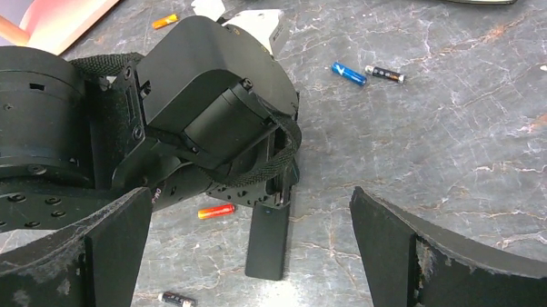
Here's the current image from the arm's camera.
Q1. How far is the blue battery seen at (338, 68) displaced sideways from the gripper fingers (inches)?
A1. right by 3.9 in

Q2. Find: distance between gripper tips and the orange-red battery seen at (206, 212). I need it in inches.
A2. 10.2 in

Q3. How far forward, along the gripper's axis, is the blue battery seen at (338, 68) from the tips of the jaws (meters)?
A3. 0.239 m

